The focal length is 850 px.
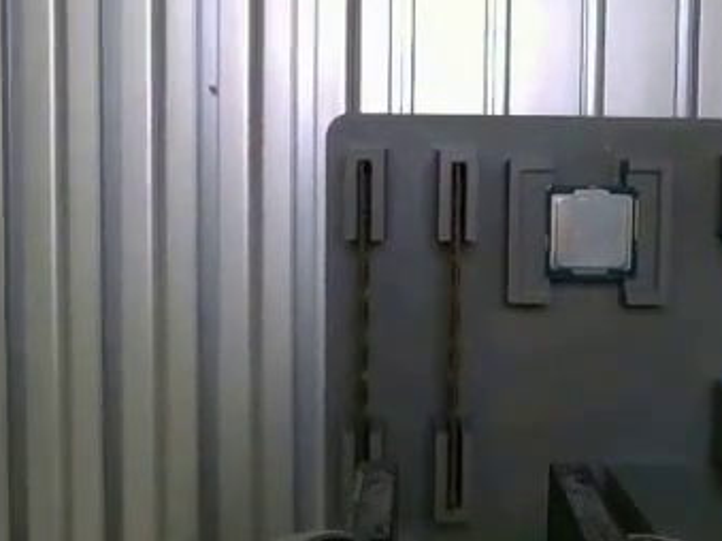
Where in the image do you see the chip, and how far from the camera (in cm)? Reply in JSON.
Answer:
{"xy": [588, 233], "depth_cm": 32.4}

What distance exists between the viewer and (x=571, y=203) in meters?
0.323

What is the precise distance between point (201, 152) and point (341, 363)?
0.104 metres

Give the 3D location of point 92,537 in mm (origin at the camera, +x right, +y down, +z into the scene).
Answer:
(-113, 112, 367)

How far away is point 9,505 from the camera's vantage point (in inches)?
14.43

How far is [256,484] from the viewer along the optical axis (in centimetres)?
36.1

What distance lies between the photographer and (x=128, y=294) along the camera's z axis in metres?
0.356

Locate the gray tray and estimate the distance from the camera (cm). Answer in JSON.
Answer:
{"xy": [584, 388], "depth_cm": 34.2}

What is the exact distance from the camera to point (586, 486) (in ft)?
0.465

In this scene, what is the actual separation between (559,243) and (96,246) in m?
0.188

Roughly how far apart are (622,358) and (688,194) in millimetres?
72

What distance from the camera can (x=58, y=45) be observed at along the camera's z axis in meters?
0.346

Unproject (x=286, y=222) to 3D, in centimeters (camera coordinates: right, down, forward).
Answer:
(-3.0, -2.0, 34.9)

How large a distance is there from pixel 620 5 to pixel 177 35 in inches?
7.15

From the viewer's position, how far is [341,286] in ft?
1.123

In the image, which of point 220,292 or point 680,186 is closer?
point 680,186

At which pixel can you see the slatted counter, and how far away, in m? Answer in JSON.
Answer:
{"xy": [54, 241], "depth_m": 0.355}

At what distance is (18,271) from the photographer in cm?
35.7

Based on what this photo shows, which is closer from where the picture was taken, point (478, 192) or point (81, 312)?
point (478, 192)

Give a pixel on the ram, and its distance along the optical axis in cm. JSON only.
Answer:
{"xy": [454, 348], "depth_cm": 33.9}
